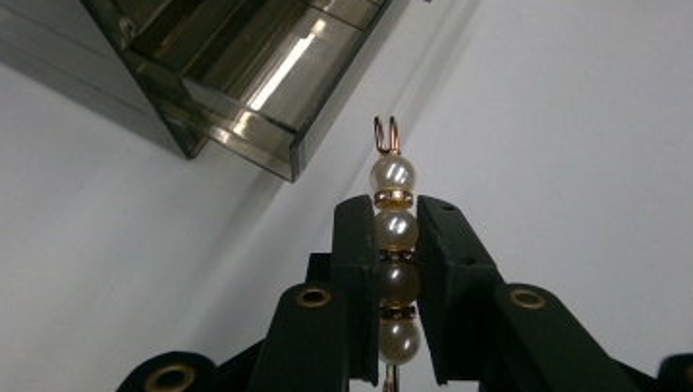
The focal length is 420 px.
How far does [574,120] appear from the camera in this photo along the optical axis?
0.224 metres

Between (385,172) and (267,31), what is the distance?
0.158 m

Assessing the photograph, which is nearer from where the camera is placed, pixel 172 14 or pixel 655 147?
pixel 172 14

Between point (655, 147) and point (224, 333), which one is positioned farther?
point (655, 147)

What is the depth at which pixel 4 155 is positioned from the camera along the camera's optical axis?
20.0 cm

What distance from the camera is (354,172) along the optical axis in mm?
208

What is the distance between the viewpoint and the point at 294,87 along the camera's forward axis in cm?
22.0

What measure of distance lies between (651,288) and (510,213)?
7.3cm

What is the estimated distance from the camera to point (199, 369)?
58mm

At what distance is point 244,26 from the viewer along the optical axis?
0.199m

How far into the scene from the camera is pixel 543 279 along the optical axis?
0.192 meters

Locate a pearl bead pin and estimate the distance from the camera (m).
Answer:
(394, 253), 0.092 m

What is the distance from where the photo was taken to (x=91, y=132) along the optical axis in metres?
0.206

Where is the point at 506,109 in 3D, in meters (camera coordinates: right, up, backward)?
(0.087, 0.047, -0.225)

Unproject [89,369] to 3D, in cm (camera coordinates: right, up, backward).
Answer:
(-10.3, -7.0, -16.9)

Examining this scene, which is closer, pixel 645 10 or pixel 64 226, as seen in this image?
pixel 64 226

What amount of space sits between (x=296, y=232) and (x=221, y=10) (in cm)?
10.0

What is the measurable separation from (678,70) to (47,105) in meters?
0.344
